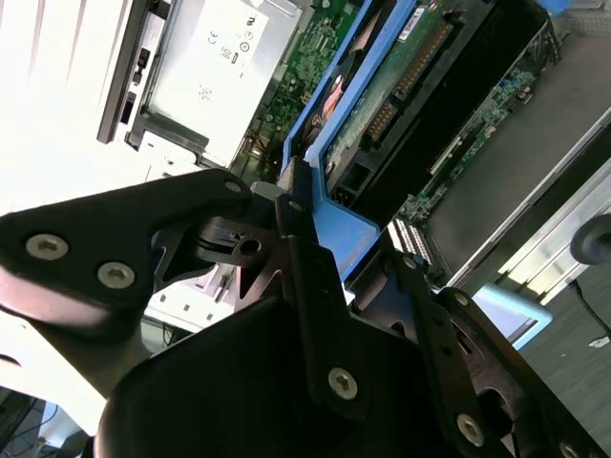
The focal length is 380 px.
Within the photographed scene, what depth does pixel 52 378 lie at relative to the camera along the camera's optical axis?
6.9 cm

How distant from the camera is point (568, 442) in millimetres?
83

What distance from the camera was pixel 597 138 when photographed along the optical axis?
0.286 metres

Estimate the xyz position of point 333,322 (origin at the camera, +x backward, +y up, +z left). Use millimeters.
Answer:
(-80, -20, -6)

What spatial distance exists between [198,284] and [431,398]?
0.525 metres

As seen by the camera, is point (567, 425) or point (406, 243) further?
point (406, 243)

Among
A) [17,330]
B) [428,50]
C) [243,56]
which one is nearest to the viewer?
[17,330]

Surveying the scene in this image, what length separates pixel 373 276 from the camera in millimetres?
132

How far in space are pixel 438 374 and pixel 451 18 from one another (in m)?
0.102

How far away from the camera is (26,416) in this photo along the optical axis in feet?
6.247

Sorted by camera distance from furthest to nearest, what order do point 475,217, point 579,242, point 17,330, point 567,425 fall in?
point 579,242, point 475,217, point 567,425, point 17,330

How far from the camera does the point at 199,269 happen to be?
0.105 metres

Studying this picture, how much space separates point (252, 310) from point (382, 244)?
0.070 metres

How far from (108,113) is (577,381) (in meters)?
2.405

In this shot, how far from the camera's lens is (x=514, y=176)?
0.353 metres

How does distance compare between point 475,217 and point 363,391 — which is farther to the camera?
point 475,217

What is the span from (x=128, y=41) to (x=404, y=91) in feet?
0.721

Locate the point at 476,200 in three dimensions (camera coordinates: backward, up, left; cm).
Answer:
(-39.6, 2.6, -18.1)

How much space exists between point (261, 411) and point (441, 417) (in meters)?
0.035

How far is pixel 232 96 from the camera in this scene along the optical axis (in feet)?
0.947

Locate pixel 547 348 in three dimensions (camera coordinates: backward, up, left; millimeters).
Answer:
(-1795, -589, -1166)

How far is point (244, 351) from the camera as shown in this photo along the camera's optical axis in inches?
2.82

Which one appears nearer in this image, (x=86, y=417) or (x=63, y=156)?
(x=86, y=417)
